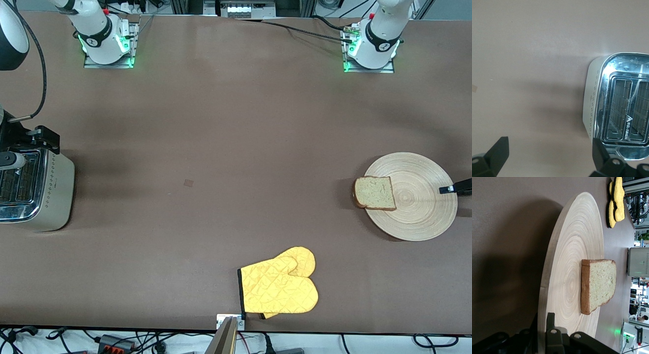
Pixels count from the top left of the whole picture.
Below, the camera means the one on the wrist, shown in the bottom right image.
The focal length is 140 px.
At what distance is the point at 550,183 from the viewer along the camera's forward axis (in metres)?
0.213

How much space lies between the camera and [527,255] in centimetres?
18.0

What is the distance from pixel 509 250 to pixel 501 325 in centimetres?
8.2

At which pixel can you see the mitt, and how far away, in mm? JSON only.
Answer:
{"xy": [615, 201], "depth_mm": 538}

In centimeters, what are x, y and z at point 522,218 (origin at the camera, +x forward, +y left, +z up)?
(16.8, 4.5, 5.6)

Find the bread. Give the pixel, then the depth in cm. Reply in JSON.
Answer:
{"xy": [600, 283], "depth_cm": 31.9}

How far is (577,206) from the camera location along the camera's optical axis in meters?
0.207

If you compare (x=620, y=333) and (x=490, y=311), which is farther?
(x=620, y=333)

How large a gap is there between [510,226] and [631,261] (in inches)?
48.71

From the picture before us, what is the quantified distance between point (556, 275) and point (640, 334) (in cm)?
125.4

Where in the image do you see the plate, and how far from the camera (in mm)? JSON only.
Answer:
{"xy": [570, 251], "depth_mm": 245}

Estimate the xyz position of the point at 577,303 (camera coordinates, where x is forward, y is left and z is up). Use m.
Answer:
(0.290, -0.034, -0.077)

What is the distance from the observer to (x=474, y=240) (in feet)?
0.391

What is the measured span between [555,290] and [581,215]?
12.7 cm

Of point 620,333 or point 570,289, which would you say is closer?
point 570,289

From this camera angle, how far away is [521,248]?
6.69 inches

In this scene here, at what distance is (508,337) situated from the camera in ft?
0.359

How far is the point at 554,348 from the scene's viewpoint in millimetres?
89

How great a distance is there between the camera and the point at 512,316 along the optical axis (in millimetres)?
163

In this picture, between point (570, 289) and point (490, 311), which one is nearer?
point (490, 311)
